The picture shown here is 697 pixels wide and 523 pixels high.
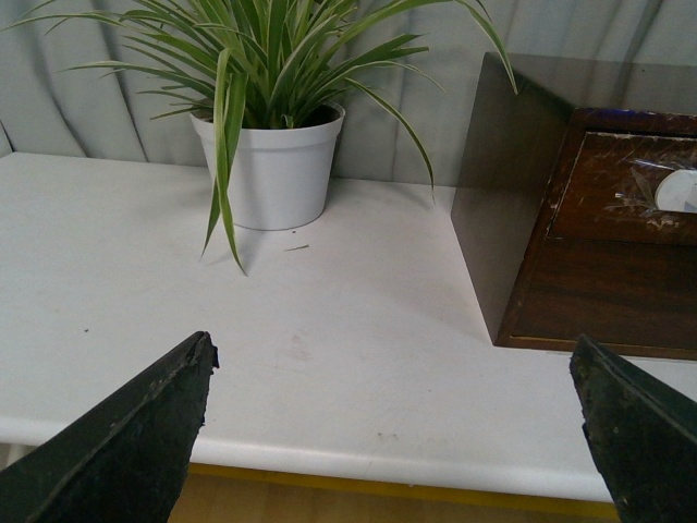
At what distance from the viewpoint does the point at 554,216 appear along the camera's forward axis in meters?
0.318

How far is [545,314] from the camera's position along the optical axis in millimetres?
367

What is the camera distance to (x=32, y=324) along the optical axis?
39.8 cm

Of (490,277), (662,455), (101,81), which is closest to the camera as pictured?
(662,455)

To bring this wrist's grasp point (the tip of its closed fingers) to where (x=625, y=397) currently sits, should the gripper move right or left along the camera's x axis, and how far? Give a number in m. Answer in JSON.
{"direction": "right", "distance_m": 0.041}

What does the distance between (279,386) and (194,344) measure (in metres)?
0.271

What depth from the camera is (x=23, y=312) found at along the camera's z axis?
41.2 centimetres

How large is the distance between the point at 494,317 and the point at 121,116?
25.23 inches

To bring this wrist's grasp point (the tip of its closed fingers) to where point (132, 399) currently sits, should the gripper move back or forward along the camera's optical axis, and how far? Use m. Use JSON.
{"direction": "back", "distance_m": 0.028}

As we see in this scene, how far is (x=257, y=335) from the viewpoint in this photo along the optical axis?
398mm

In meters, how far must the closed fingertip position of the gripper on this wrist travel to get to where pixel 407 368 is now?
0.279

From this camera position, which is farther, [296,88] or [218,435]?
[296,88]

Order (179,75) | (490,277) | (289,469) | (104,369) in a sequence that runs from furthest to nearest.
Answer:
(179,75) → (490,277) → (104,369) → (289,469)

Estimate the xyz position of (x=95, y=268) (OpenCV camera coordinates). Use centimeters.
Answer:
(-27.9, 0.1, 47.7)

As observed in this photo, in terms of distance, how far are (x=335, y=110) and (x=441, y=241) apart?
220 millimetres

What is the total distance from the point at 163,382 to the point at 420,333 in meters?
0.348

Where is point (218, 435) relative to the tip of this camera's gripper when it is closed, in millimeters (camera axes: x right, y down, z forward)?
(-102, 100, 205)

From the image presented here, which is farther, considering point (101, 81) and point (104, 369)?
point (101, 81)

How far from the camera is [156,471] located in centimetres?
7.7

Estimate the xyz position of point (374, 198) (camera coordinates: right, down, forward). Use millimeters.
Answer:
(39, -103, 653)

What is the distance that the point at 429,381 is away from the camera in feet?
1.177

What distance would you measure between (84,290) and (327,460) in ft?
1.031

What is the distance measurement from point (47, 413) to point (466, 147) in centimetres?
51.8

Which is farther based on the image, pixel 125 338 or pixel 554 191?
pixel 125 338

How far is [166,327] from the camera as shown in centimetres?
40.2

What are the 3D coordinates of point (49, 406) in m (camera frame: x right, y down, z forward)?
(-0.225, 0.105, 0.325)

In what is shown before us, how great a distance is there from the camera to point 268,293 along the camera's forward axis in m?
0.451
